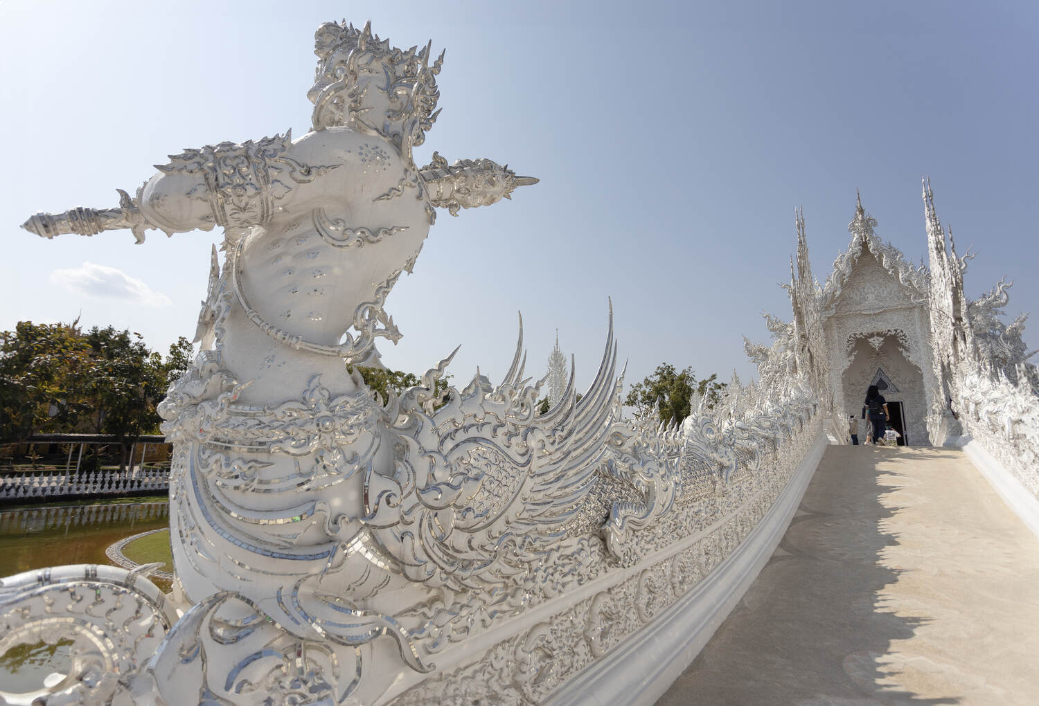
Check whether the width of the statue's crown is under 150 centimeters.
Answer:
yep
